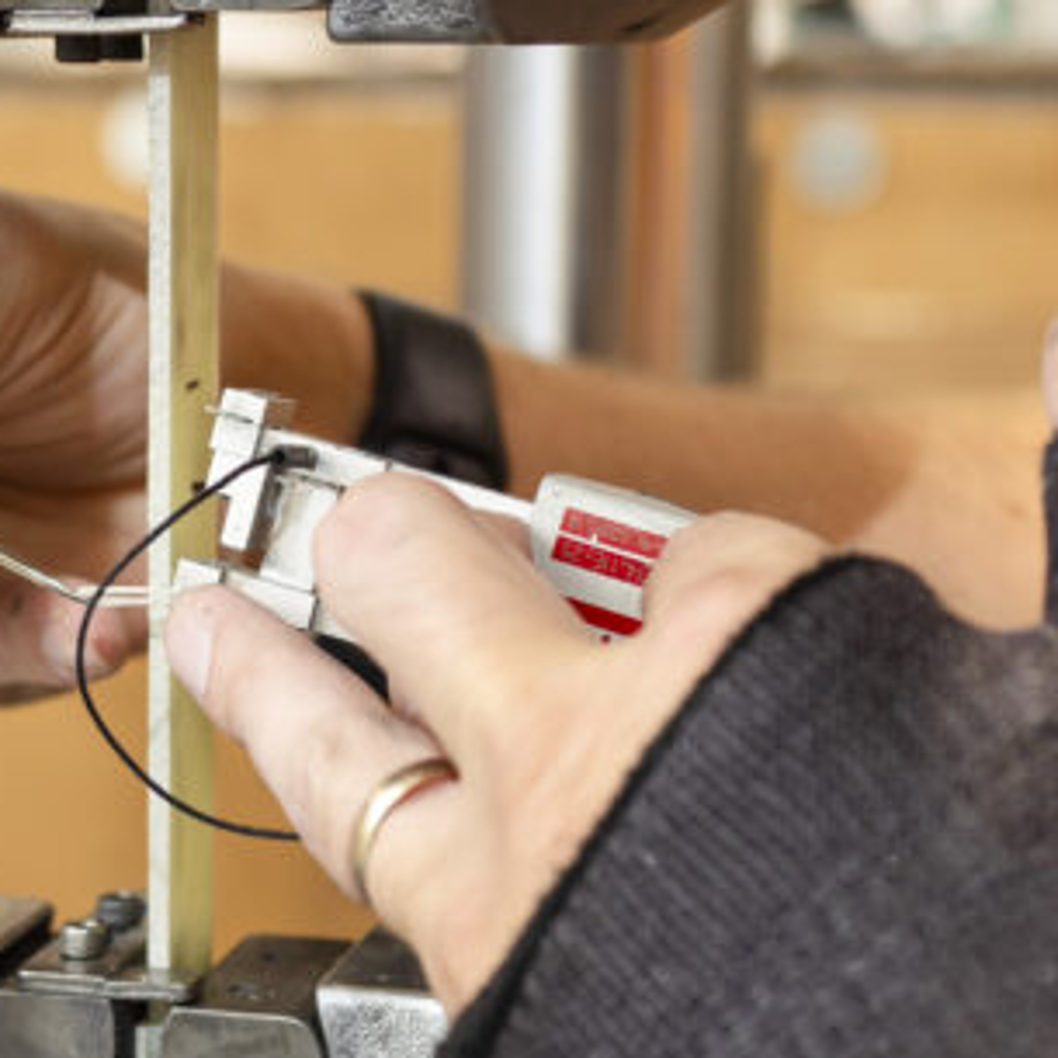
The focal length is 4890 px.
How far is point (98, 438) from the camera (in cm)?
93.2
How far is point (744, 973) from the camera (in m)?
0.562
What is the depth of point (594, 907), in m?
0.572
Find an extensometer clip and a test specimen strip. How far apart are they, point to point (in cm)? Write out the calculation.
Extensometer clip: pixel (317, 480), depth ≈ 69.6 cm
Test specimen strip: pixel (175, 487), depth ≈ 70.2 cm
Gap in the image plane ≈ 2.0 cm
Depth gap = 70.2 − 69.6 = 0.6 cm
Total distance = √(gap in the image plane² + depth gap²) = √(2.0² + 0.6²) = 2.1 cm
